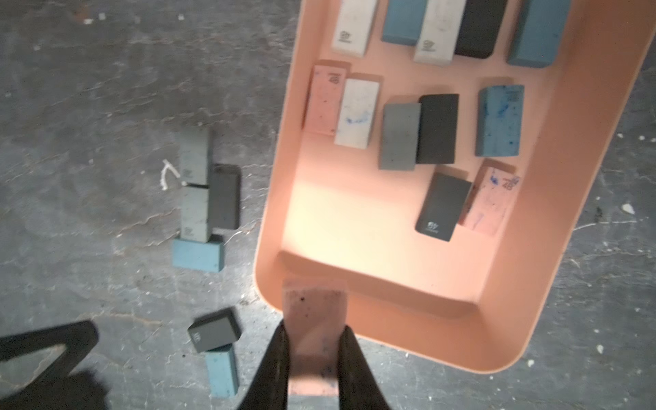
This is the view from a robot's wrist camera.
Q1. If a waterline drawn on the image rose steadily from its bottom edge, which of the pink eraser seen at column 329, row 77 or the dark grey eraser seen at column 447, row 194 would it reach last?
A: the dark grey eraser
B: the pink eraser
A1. B: the pink eraser

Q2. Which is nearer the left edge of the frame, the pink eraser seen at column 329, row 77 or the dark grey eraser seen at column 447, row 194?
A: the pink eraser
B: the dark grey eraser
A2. A: the pink eraser

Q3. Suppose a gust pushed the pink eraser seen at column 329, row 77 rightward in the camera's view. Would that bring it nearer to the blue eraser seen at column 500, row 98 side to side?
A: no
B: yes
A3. B: yes

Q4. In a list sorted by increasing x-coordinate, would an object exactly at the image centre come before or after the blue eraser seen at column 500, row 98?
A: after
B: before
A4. B: before

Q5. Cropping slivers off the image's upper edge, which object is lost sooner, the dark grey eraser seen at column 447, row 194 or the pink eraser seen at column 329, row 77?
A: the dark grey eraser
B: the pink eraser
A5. B: the pink eraser

